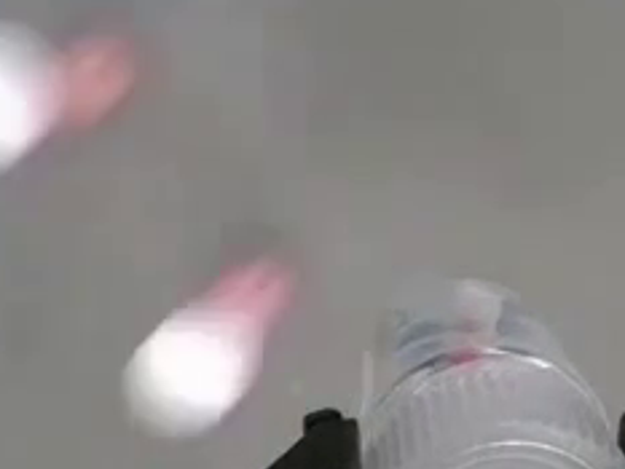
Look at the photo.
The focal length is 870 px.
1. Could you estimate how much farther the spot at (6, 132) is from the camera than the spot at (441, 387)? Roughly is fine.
18 centimetres
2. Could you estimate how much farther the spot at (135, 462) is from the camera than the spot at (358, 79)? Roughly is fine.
5 centimetres
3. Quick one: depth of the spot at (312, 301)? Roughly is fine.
27 centimetres
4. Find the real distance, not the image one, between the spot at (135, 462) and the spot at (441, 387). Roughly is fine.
22 centimetres
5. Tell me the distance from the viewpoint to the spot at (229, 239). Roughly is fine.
27 centimetres
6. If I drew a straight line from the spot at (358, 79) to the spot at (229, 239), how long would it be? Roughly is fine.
6 centimetres
